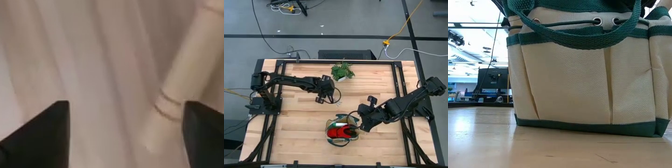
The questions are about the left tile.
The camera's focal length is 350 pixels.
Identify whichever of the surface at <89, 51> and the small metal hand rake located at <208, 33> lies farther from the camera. The surface at <89, 51>.
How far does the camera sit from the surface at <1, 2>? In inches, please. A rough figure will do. 8 in.
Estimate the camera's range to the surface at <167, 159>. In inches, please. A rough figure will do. 7 in.
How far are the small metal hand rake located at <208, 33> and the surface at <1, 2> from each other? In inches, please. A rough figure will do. 5 in.
